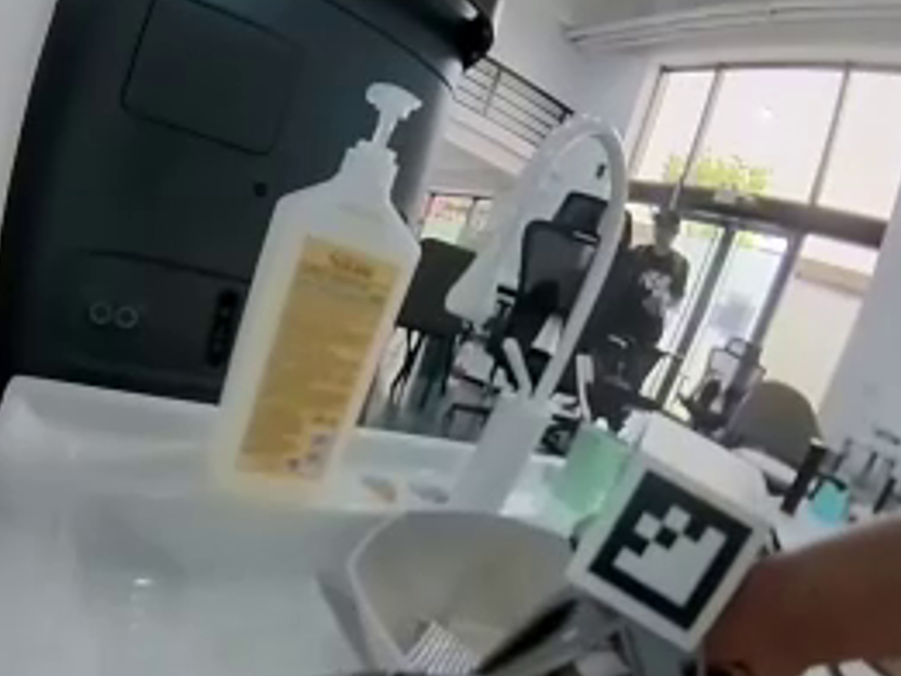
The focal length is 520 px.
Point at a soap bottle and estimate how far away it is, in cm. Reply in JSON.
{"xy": [340, 253], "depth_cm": 33.1}
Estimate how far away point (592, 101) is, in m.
6.035
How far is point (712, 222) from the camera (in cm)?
498.4
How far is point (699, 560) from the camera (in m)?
0.190
